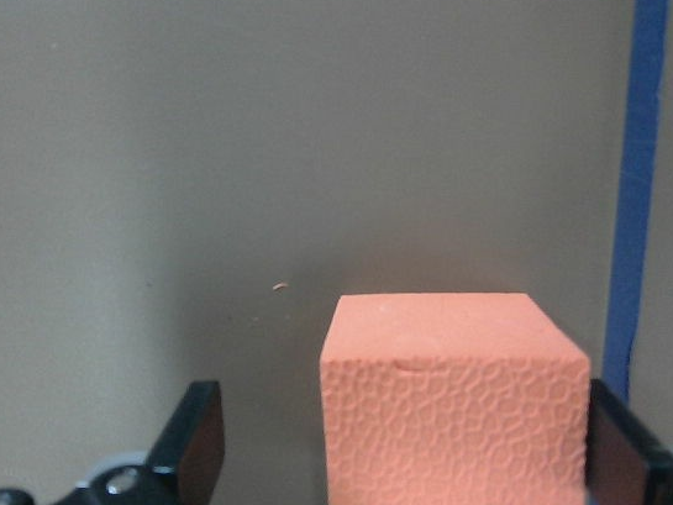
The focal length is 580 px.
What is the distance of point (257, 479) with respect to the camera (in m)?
0.209

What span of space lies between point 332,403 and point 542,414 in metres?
0.047

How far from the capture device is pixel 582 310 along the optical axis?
0.185 m

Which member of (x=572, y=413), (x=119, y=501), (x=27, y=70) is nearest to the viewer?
(x=119, y=501)

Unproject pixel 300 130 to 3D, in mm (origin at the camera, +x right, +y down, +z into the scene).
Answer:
(-11, -39, 184)

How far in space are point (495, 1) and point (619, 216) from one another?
7.6cm

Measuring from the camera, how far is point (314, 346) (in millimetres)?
197

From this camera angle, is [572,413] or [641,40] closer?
[572,413]

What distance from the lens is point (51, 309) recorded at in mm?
205

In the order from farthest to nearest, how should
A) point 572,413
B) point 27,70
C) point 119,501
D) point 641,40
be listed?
point 27,70
point 641,40
point 572,413
point 119,501

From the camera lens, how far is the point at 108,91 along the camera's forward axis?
189 mm

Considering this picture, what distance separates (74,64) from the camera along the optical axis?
0.618 ft

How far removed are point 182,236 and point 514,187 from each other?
110 mm

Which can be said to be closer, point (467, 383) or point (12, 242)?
point (467, 383)

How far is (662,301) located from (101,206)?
7.34 inches

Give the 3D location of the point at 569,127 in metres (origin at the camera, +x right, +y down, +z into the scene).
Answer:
(0.072, -0.038, 0.175)

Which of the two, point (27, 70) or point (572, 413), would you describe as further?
point (27, 70)

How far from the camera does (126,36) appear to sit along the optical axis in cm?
18.5

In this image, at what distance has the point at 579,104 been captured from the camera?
0.174 meters

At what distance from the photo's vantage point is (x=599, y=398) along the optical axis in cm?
12.9

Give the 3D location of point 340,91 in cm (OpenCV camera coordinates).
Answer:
(0.1, -5.0, 18.1)

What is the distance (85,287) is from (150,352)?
0.032 m

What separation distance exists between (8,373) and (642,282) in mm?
222
